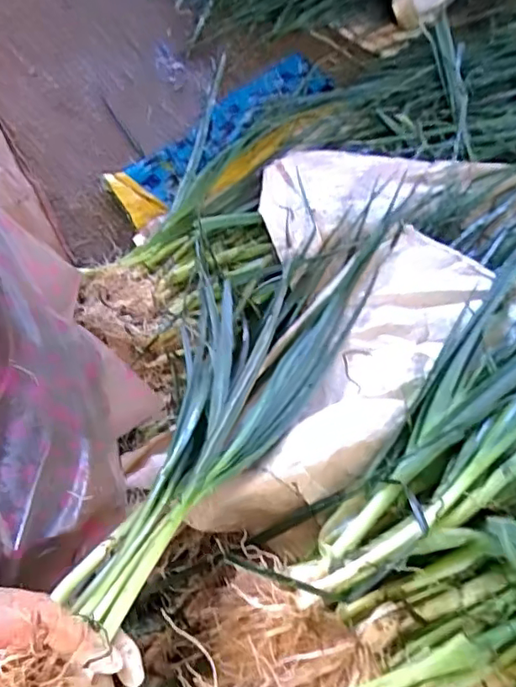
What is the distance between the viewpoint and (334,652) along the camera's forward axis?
420mm

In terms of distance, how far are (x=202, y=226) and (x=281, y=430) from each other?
0.41 meters

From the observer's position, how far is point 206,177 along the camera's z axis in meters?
0.96

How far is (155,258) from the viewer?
85.2cm

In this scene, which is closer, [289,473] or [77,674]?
[77,674]

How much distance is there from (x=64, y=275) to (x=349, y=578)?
37.4 cm

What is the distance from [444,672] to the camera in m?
0.42

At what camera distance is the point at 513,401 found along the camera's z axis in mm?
579

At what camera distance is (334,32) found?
120.2 cm

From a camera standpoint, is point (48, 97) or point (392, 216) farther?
point (48, 97)

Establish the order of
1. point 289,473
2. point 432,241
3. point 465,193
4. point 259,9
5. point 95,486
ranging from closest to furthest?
point 95,486
point 289,473
point 432,241
point 465,193
point 259,9

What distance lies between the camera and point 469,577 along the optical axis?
1.572 feet

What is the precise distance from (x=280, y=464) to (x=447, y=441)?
0.15m

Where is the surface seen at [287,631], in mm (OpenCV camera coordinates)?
(19, 213, 426)

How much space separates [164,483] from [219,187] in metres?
0.61

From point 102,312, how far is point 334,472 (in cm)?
38.6

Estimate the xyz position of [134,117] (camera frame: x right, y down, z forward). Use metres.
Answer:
(-0.217, -0.384, 0.996)

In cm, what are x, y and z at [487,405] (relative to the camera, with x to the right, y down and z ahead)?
(20.2, 5.9, 58.3)

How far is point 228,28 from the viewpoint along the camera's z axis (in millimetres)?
1121

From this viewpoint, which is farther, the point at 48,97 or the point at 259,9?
the point at 259,9

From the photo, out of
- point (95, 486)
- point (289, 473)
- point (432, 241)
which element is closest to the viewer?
point (95, 486)

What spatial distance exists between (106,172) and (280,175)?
27.8 centimetres

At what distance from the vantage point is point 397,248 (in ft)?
2.71
